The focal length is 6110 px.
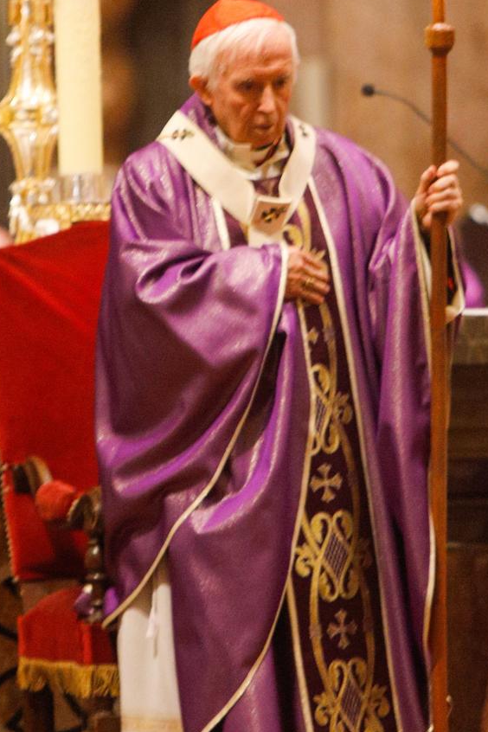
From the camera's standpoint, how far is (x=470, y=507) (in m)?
12.3

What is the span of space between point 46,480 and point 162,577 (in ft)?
1.50

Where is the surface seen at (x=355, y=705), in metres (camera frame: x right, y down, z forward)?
(0.20, 0.60, 10.78)

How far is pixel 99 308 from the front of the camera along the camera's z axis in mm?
11493

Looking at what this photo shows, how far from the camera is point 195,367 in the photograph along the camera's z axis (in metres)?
10.7

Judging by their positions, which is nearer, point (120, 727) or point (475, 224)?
point (120, 727)

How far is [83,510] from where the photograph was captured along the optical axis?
10980 mm

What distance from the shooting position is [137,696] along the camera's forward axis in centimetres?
1083

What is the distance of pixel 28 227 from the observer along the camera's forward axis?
12.2 metres

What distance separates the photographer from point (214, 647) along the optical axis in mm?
10599

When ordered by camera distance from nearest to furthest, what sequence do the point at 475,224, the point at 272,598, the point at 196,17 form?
the point at 272,598 < the point at 475,224 < the point at 196,17

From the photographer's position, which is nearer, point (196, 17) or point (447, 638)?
point (447, 638)

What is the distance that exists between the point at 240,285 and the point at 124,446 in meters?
0.36

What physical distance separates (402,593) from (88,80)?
60.4 inches

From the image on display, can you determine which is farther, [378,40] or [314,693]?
[378,40]

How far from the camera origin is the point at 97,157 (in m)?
12.0

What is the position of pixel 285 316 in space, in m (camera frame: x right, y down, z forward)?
(0.07, -0.09, 10.82)

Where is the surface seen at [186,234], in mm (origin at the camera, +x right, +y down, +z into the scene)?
(-104, -239, 11091)

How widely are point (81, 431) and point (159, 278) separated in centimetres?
92

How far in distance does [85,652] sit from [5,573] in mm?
1497

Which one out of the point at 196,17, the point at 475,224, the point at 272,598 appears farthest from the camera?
the point at 196,17

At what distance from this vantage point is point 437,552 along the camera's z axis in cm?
1078

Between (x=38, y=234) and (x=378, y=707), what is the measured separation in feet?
5.47
